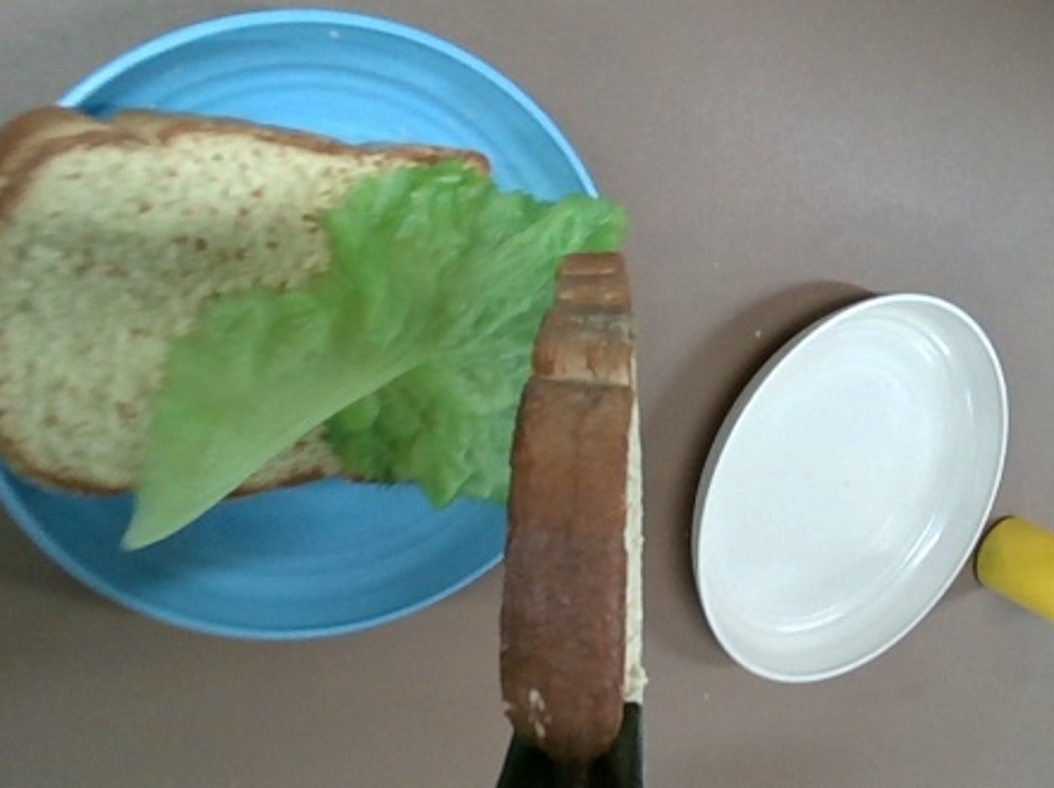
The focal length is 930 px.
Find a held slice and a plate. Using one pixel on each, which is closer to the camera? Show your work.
Held slice: at (572, 516), depth ≈ 11.5 cm
Plate: at (295, 588), depth ≈ 31.6 cm
Comparison: 11.5 < 31.6
Answer: held slice
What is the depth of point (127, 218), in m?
0.233
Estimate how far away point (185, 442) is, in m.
0.226
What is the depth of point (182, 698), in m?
0.322
